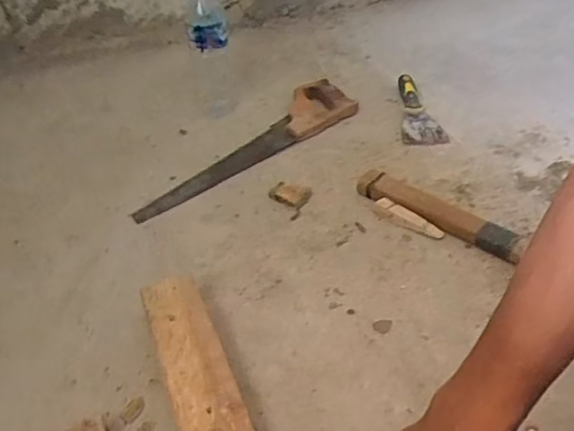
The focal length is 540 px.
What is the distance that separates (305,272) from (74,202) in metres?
0.33

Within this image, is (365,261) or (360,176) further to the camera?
(360,176)

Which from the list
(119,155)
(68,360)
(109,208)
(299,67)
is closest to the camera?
(68,360)

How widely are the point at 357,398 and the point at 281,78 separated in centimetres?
68.9

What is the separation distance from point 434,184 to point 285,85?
0.39 m

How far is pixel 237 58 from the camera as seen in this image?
42.60 inches

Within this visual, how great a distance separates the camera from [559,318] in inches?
12.32

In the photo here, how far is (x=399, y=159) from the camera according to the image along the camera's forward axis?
0.82 metres

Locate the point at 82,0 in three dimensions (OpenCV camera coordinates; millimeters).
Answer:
(-386, -405, 1020)

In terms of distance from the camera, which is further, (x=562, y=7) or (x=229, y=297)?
(x=562, y=7)

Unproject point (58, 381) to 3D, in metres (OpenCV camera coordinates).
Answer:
(-0.226, 0.164, 0.535)

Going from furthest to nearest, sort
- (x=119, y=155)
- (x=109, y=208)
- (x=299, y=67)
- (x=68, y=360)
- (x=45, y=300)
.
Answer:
(x=299, y=67)
(x=119, y=155)
(x=109, y=208)
(x=45, y=300)
(x=68, y=360)

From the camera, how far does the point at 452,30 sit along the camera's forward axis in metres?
1.17

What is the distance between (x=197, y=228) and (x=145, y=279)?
106 mm

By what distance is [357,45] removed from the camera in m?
1.16

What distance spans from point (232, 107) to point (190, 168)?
0.19 metres

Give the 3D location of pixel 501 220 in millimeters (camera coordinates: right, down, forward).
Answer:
(282, 7, 713)

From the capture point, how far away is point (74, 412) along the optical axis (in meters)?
0.51

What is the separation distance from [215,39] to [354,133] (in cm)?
26.7

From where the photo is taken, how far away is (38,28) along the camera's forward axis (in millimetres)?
1033

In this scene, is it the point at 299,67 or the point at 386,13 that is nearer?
the point at 299,67

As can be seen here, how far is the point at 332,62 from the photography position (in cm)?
107.4

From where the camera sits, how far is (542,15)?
1232 millimetres
